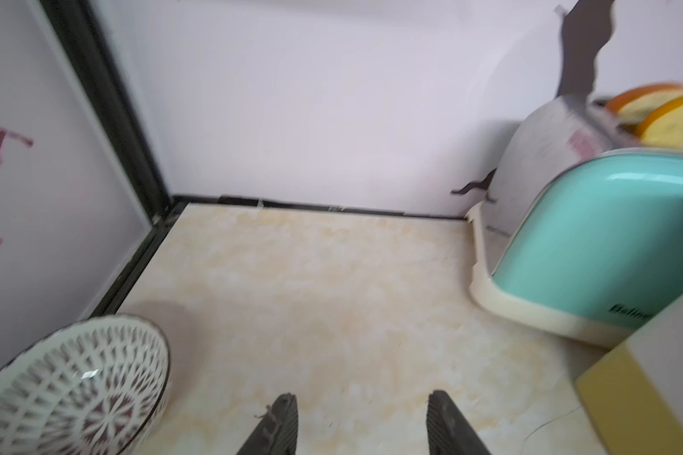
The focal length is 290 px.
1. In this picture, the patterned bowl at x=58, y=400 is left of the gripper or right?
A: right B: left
B: left
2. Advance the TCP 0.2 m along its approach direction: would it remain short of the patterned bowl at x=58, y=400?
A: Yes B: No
B: No
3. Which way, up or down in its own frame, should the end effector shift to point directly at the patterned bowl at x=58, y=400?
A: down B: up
A: down
